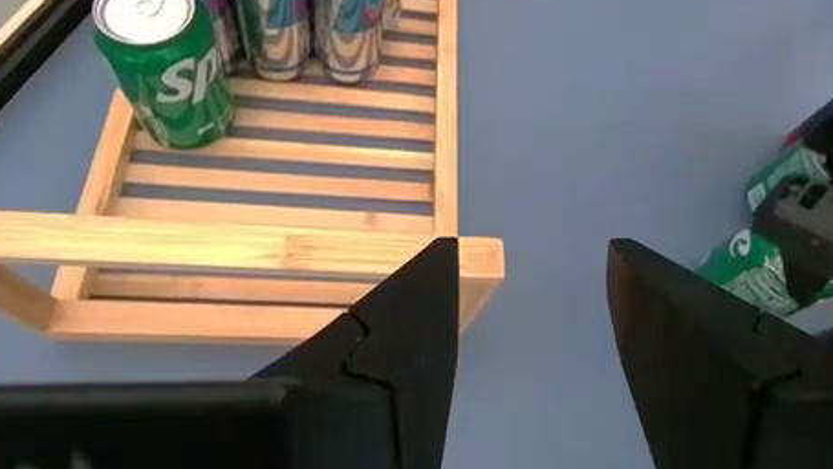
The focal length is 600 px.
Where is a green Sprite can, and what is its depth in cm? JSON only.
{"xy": [163, 55], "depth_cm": 34.1}
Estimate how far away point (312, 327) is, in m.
0.37
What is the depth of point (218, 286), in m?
0.40
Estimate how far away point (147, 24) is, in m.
0.34
